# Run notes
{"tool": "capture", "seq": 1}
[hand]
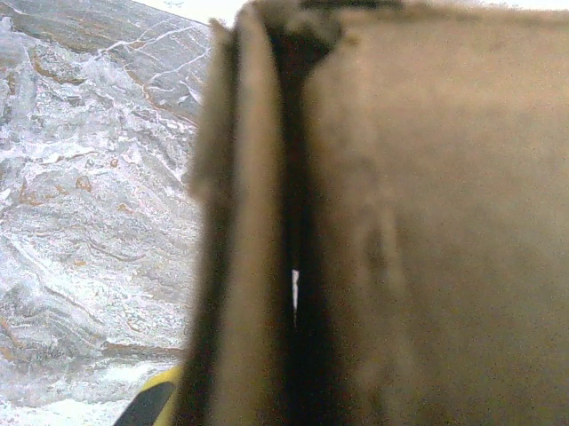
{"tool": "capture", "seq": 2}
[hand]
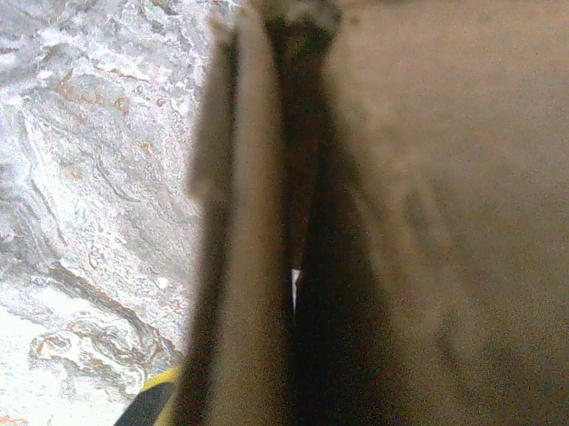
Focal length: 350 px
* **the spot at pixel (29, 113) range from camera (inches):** 11
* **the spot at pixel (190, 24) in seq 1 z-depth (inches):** 16
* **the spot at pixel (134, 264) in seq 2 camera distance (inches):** 13
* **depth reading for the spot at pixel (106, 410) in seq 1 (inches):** 12
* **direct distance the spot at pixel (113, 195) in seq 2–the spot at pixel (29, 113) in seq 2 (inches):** 4
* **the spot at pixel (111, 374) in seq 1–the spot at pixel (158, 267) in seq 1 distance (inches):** 4
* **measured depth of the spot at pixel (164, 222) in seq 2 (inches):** 13
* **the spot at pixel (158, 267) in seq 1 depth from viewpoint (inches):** 13
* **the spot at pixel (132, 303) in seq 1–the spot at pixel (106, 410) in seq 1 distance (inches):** 4
